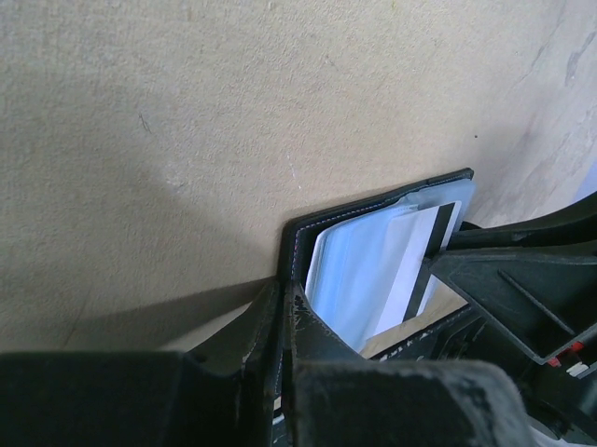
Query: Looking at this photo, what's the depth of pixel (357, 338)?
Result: Its depth is about 20.7 cm.
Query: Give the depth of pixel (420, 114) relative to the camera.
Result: It's 16.8 cm away.
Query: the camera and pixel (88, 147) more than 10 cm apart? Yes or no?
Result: No
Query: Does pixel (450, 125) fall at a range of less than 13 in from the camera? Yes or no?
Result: Yes
